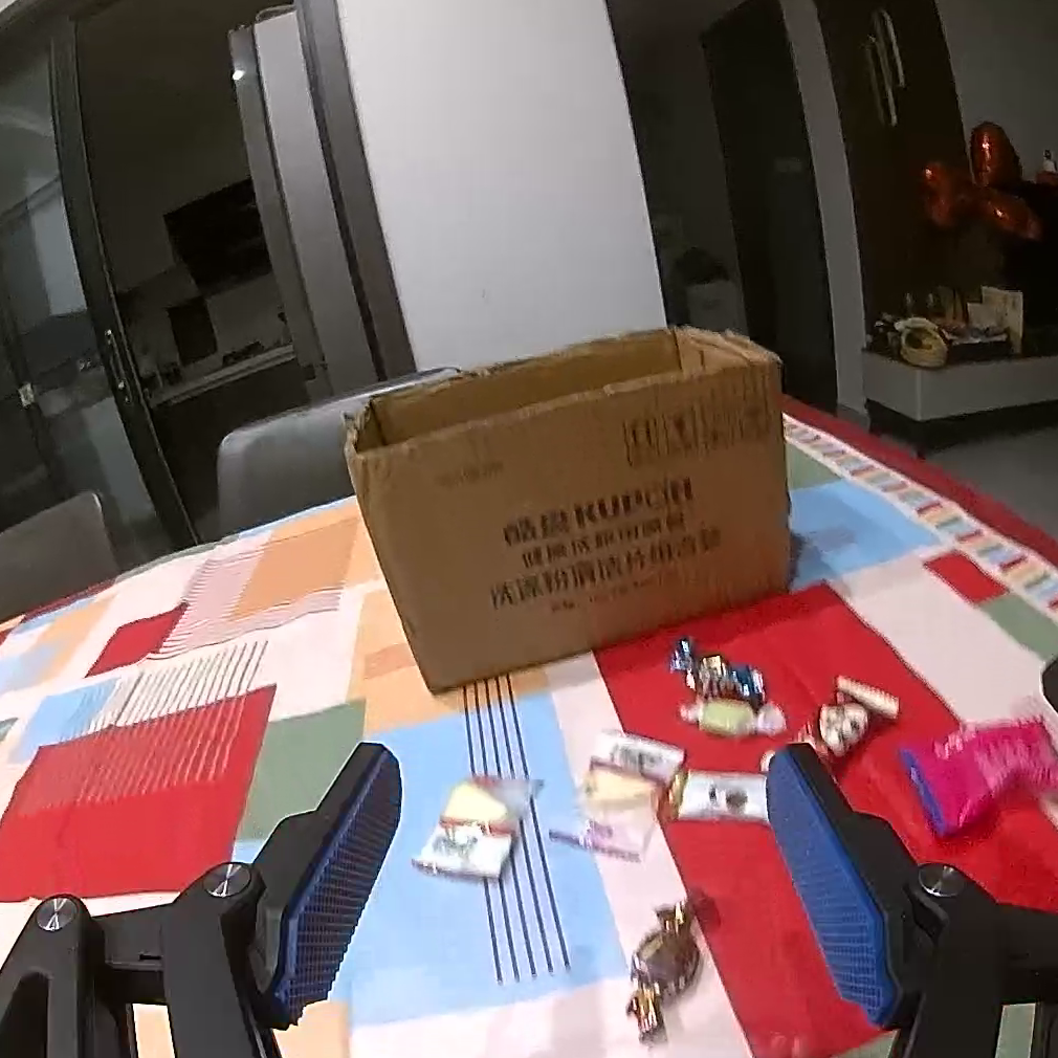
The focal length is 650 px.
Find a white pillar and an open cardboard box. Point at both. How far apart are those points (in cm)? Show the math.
White pillar: at (477, 137), depth ~ 114.8 cm
Open cardboard box: at (581, 504), depth ~ 33.2 cm
Difference across the image ~ 96.8 cm
Depth difference = 114.8 - 33.2 = 81.6 cm
Total distance = sqrt(difference across the image**2 + depth difference**2) = sqrt(96.8**2 + 81.6**2) = 126.6 cm
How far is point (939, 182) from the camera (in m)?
1.91
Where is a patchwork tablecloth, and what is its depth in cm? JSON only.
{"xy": [152, 776], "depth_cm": 34.3}
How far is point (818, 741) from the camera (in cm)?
26.9
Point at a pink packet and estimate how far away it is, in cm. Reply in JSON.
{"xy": [989, 776], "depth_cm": 21.6}
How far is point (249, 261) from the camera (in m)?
2.94
